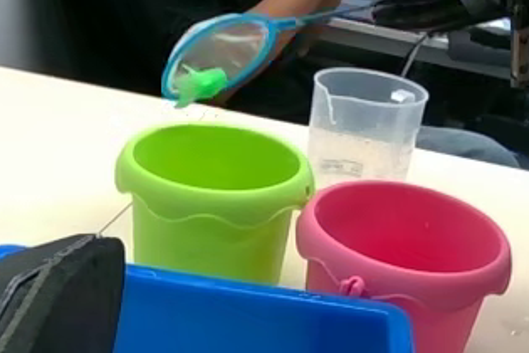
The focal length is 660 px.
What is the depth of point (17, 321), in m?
0.07
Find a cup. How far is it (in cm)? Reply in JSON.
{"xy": [365, 111], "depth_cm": 45.7}
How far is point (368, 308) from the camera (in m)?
0.29
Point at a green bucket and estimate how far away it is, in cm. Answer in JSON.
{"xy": [242, 197], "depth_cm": 34.5}
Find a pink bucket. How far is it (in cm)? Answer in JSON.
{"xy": [413, 247], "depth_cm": 38.8}
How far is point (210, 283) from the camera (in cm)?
29.0
